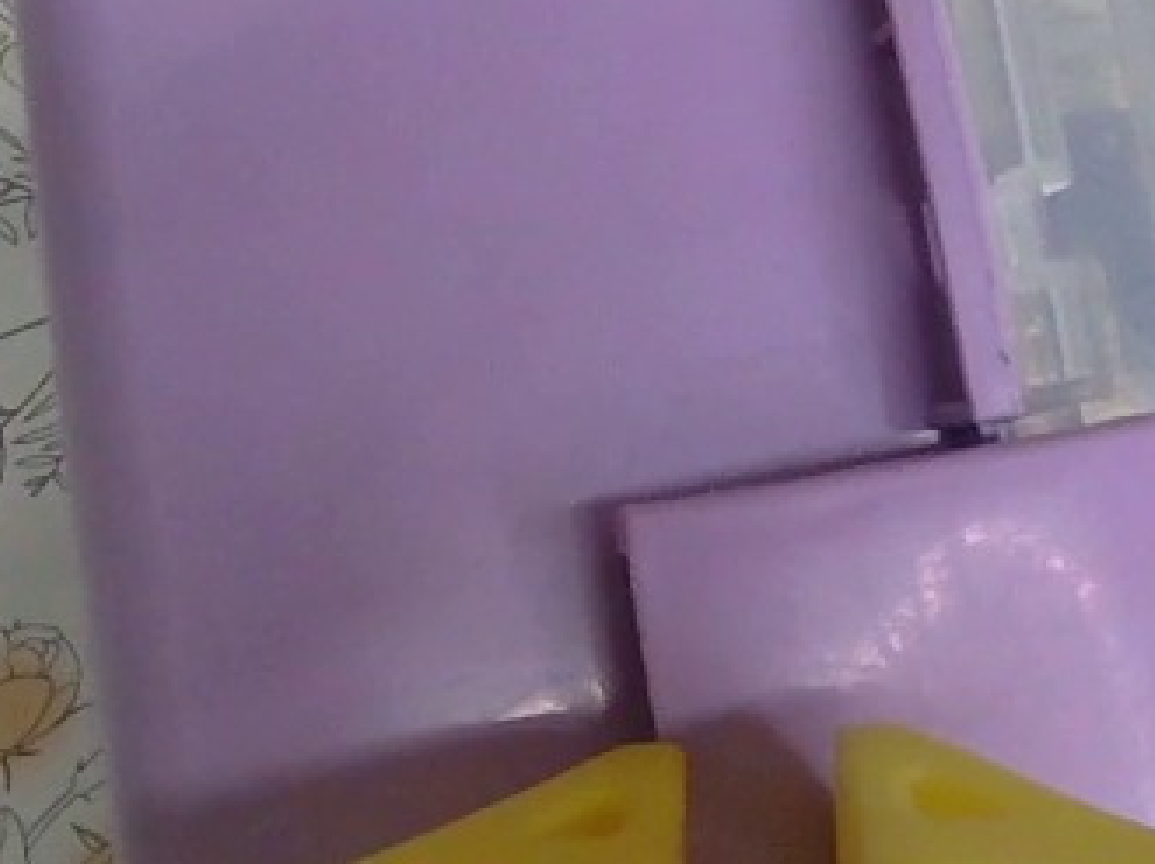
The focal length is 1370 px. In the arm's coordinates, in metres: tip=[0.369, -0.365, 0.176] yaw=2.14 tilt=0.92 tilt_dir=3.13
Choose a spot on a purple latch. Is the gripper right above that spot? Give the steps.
Purple latch: pixel (985, 617)
Spot straight below the gripper: (776, 805)
Offset right in the picture ≈ 0.015 m
Offset up in the picture ≈ 0.013 m
Picture right, in the arm's axes = (cos(yaw), sin(yaw)) = (cos(2.14), sin(2.14)) = (-0.539, 0.842)
Picture up, in the arm's axes = (-sin(yaw), cos(yaw)) = (-0.842, -0.539)
Move = offset right × picture right + offset up × picture up = 0.015 × (-0.539, 0.842) + 0.013 × (-0.842, -0.539) = (-0.019, 0.006) m
New position = tip + move = (0.369, -0.365) + (-0.019, 0.006) = (0.350, -0.359) m
Length of the move = √((-0.019)² + 0.006²) = 0.01992 m
Lined up (within 0.02 m)? 0.01992 < 0.02, so yes
